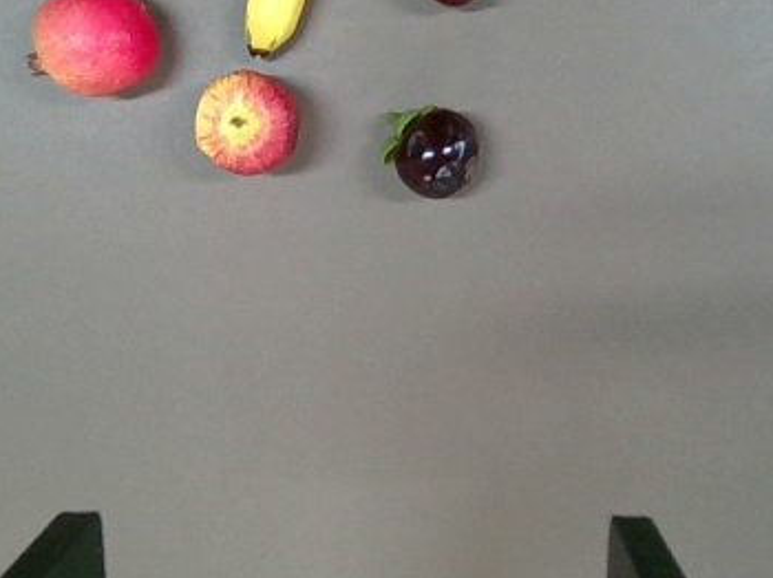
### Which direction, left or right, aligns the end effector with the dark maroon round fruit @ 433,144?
right

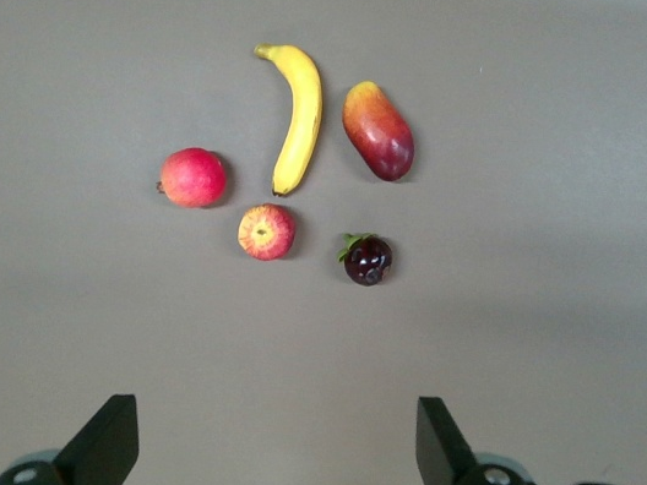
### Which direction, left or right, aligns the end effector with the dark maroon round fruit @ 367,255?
right

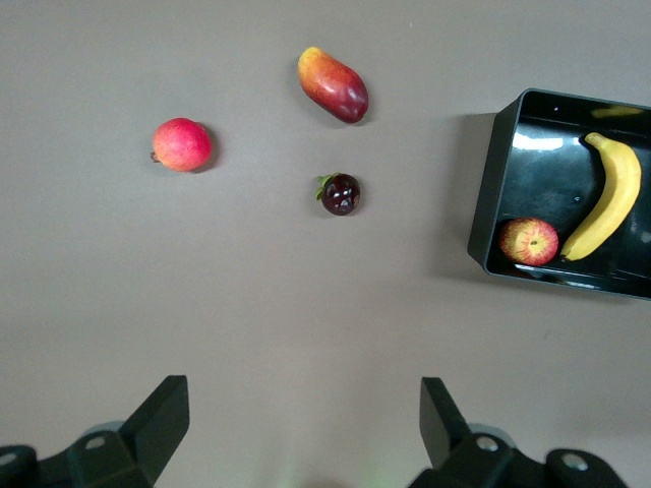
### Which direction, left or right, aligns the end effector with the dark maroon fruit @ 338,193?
right

